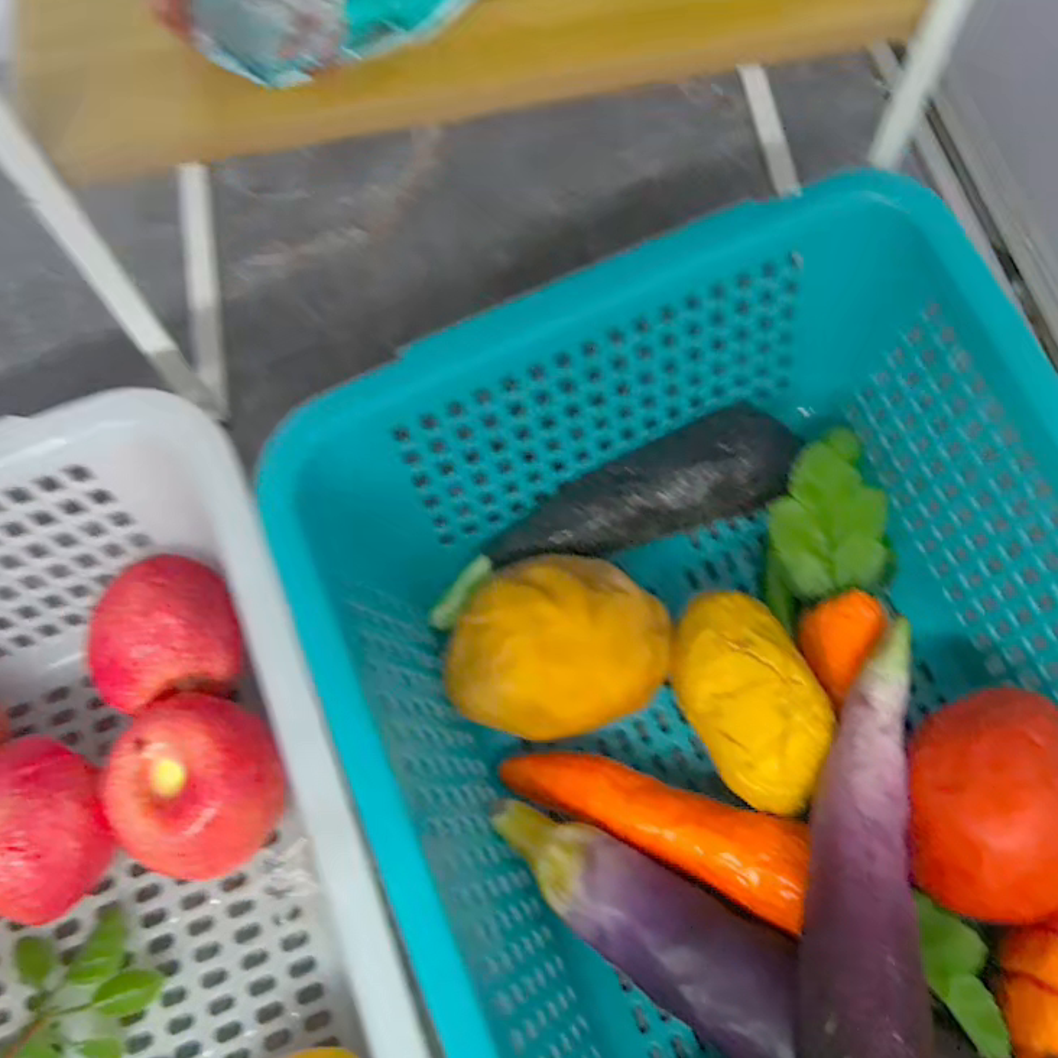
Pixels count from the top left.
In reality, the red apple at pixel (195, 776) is 6.1 cm wide.
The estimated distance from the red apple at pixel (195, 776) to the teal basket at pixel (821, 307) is 28.5 cm.
